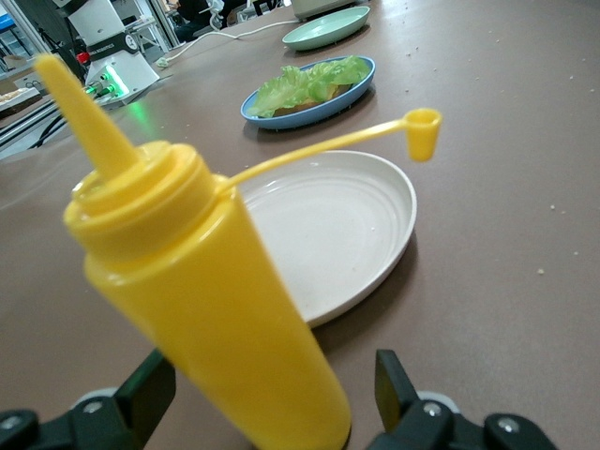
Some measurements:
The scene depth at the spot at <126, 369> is 10 in.
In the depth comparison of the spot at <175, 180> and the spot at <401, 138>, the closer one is the spot at <175, 180>.
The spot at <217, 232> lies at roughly 4 in from the camera.
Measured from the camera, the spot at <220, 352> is 4 in away.
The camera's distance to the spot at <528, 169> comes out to 11 in.
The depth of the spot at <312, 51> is 30 in.
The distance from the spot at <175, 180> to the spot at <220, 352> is 2 in.
